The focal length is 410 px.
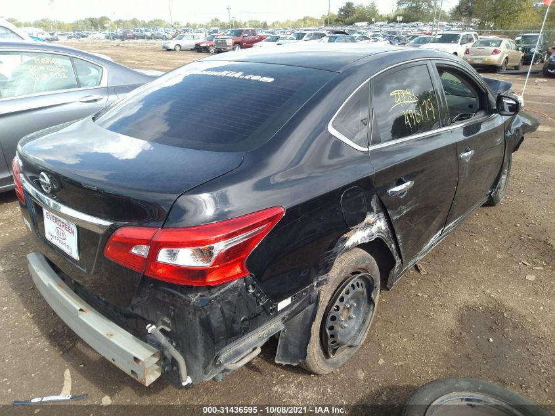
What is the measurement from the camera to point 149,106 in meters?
2.46

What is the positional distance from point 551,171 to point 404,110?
179 inches

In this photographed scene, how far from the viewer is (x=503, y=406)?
2010 millimetres

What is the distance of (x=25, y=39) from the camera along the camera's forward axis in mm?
7652

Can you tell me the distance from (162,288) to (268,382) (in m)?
1.06

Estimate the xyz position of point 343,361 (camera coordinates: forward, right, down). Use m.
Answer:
(2.44, 0.39, 0.92)

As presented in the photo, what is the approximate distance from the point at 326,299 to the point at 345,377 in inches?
23.8

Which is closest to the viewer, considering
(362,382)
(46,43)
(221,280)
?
(221,280)

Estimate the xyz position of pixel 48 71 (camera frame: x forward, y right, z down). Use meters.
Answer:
(4.57, -2.56, -1.52)

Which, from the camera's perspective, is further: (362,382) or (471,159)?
(471,159)

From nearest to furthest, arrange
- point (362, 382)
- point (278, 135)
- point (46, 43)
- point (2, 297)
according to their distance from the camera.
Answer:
point (278, 135) < point (362, 382) < point (2, 297) < point (46, 43)

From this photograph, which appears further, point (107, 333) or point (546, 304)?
point (546, 304)

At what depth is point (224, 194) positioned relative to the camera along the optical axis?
165 cm

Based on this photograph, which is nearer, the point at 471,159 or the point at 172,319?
the point at 172,319

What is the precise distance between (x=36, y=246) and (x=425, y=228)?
2417 mm

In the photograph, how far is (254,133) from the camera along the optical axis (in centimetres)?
198

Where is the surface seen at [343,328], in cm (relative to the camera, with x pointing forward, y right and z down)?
(238, 38, 70)

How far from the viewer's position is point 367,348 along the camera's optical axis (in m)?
2.63

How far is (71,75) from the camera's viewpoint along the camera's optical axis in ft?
15.4

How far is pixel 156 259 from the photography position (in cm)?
160

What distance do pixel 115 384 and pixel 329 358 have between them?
3.98ft

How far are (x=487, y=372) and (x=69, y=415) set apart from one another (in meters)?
2.34

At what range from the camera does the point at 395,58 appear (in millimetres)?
2553
